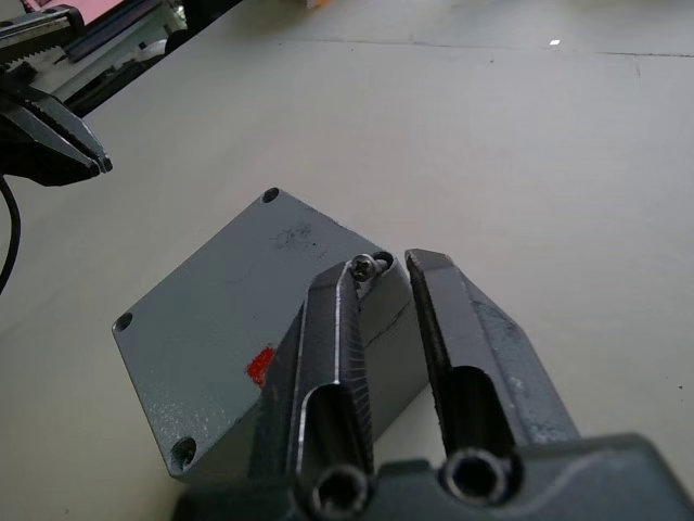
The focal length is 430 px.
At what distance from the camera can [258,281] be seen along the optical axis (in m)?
0.13

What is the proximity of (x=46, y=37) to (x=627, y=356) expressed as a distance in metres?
0.26

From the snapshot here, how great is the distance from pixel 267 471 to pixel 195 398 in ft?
0.20

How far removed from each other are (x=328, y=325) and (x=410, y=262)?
1.09 inches

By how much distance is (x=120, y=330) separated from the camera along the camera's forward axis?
150 mm

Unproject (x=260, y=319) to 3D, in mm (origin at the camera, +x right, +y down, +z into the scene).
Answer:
(-25, 18, 123)

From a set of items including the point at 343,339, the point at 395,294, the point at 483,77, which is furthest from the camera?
the point at 483,77

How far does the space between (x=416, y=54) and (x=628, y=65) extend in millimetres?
155

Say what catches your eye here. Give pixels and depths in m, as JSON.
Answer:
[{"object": "small screw", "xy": [363, 264], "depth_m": 0.107}]

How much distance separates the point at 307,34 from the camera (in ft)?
1.50

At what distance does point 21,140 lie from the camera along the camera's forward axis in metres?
0.14

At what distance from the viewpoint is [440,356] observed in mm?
66

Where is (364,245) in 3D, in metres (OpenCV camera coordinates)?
(0.005, -0.003, 0.122)

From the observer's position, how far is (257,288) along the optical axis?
132 millimetres

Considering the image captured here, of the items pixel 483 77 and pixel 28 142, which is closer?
pixel 28 142

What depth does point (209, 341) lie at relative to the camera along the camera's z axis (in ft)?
0.42

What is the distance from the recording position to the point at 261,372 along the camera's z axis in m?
0.11

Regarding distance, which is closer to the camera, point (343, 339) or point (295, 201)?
point (343, 339)
